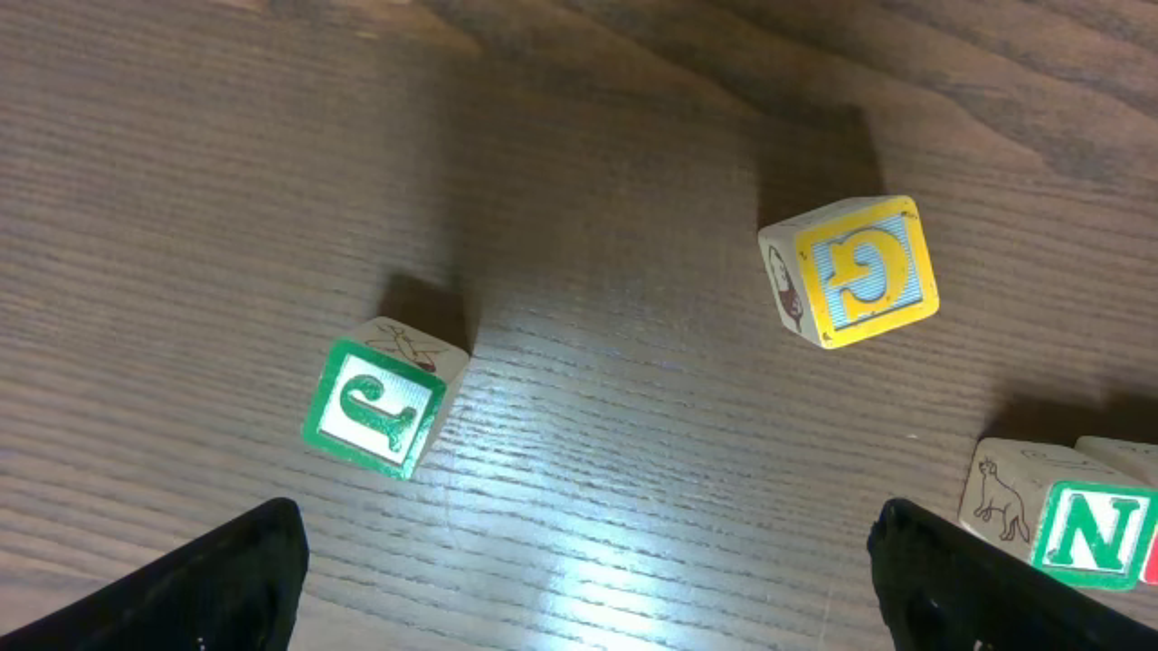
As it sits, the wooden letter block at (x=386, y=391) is 0.031 m tall.
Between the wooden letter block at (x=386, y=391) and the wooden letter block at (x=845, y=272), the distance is 0.115 m.
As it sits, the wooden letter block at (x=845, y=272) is 0.030 m tall.
